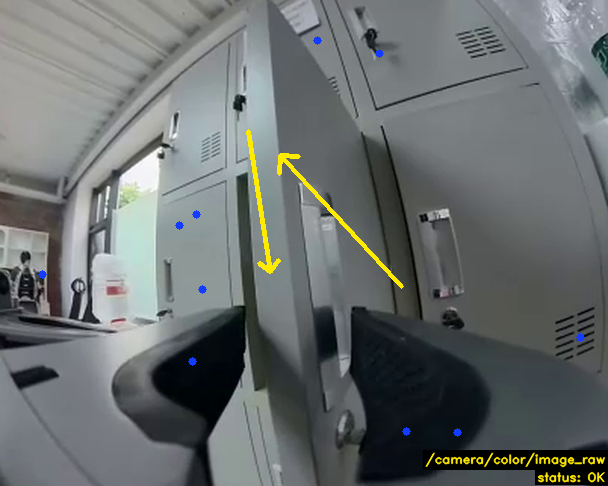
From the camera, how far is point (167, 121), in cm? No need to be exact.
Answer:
59
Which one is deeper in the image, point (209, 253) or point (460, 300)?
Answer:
point (209, 253)
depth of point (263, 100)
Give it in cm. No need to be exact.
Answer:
10
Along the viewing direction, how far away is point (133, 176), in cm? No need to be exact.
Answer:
221
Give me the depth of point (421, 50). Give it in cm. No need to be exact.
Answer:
27
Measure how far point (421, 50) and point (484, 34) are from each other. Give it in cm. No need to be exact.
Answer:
12
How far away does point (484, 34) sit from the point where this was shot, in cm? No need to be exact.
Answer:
21
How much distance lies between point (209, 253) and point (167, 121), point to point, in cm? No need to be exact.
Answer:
48
